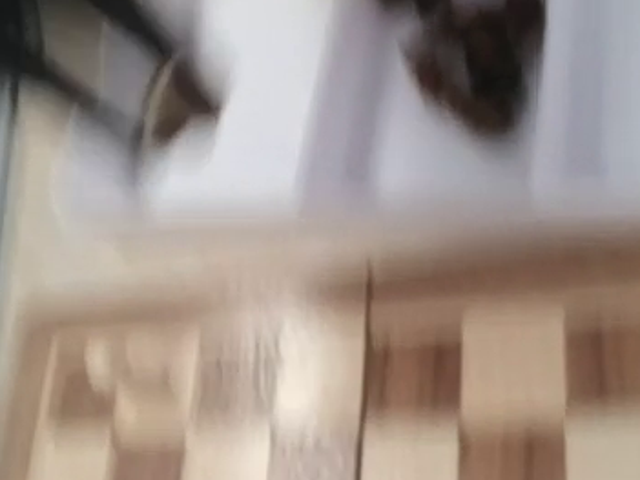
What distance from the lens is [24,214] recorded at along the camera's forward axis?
406 mm

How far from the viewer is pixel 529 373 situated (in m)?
0.253

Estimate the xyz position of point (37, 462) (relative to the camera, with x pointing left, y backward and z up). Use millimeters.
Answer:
(98, -310, -77)

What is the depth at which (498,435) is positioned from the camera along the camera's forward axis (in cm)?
24.9

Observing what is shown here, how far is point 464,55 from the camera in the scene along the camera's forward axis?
0.330m

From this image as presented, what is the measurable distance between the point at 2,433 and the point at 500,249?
0.617 feet

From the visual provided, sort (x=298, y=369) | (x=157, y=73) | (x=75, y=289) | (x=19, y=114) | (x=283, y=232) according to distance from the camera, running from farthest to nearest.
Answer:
(x=19, y=114), (x=75, y=289), (x=283, y=232), (x=298, y=369), (x=157, y=73)

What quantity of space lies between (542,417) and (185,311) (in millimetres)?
127

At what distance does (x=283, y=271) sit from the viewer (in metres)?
0.308

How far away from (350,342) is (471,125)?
8.8 centimetres

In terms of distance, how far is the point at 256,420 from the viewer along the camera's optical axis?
0.282 m

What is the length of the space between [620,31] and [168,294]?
7.23 inches

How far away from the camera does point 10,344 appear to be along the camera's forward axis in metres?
0.375

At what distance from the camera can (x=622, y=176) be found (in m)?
0.292

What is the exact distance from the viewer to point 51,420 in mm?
316

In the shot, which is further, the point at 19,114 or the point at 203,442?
the point at 19,114

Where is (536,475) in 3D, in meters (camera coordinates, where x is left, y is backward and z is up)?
(-0.058, -0.240, -0.062)

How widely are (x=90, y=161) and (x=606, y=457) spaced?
25.1 cm

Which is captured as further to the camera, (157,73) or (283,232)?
(283,232)

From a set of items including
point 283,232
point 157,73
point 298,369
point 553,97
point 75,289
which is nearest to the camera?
point 157,73

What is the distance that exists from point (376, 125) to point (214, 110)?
0.154m

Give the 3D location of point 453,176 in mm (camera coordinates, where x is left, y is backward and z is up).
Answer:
(-46, -318, 22)

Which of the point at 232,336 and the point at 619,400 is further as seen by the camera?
the point at 232,336
